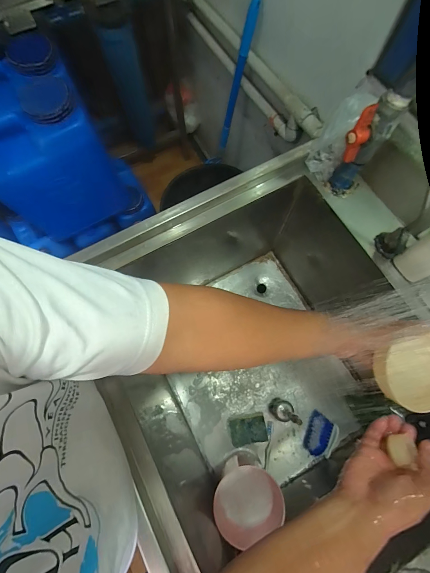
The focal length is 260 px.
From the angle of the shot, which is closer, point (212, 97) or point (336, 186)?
point (336, 186)

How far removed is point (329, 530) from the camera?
277 mm

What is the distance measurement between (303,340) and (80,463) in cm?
28.3

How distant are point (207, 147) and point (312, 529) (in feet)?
5.330

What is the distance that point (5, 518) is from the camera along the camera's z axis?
0.186 meters

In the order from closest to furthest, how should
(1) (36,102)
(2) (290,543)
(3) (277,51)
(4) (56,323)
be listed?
1. (4) (56,323)
2. (2) (290,543)
3. (1) (36,102)
4. (3) (277,51)

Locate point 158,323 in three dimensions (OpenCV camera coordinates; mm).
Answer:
(-50, 33, 236)

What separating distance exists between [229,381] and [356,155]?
65.3 centimetres

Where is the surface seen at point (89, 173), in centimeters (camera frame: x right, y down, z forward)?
(-36.7, -33.0, 76.7)

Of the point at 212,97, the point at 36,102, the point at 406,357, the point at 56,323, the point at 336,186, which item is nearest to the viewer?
the point at 56,323

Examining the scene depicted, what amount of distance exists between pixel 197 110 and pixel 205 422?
1437 mm

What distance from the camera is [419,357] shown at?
0.397m

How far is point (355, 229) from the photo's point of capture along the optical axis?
0.529 meters

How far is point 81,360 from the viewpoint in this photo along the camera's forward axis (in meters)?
0.192

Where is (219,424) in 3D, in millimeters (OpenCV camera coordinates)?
(13, 399, 763)

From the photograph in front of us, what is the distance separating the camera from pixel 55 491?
0.803 ft

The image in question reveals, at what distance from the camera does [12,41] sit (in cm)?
66.2

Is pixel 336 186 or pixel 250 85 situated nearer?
pixel 336 186

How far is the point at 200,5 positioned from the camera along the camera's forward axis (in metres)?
0.895

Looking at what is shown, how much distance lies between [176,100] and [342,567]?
1.669 metres

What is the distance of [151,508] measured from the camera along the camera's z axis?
0.390 metres

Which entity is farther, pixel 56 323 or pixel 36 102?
pixel 36 102

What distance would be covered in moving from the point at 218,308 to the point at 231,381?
59.6cm
